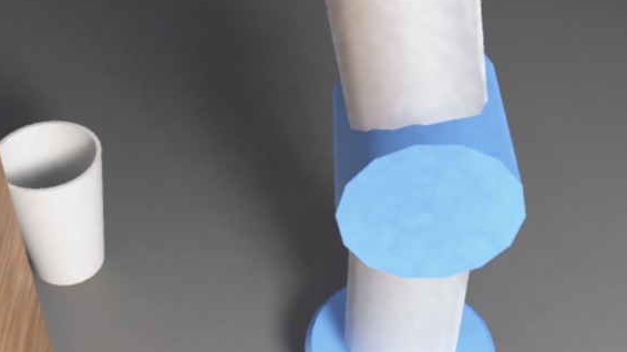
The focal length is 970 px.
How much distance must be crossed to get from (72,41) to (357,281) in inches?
19.37

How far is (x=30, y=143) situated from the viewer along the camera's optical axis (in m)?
0.67

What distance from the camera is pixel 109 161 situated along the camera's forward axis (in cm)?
79.3

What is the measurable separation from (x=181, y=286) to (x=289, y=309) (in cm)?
8.1

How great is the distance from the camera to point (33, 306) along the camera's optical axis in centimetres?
59.1

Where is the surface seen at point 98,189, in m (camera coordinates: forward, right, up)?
(0.653, -0.146, -0.009)

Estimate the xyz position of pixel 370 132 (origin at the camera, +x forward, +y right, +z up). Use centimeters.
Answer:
(46.2, 2.7, 2.1)

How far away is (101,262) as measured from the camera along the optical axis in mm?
704

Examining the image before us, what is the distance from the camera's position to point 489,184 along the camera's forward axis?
0.46m

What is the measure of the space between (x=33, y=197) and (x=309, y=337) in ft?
0.65

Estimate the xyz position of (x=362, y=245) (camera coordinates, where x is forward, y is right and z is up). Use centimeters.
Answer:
(48.3, 2.5, -3.5)

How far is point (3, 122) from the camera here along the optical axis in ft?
2.72

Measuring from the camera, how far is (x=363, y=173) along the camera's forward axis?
0.45 m

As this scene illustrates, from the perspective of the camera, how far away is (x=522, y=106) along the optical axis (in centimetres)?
85.5

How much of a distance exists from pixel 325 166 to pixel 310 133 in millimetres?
45

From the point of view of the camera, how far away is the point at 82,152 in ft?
2.22
